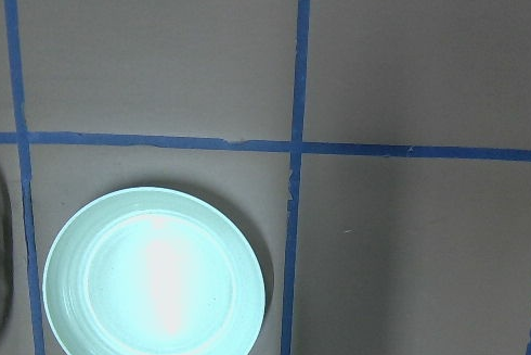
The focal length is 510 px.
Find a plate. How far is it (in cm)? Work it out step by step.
Location: (153, 276)
Edges: (45, 272), (263, 309)
Size in pixels = √((263 - 45)² + (309 - 272)²) = 221 px
Real size ≈ 19.6 cm
Distance from the camera = focal length × real size / size in pixels = 510 × 19.6 / 221 = 45.2 cm
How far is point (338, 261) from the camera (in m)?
0.469
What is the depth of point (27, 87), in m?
0.429
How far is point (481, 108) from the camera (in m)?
0.432
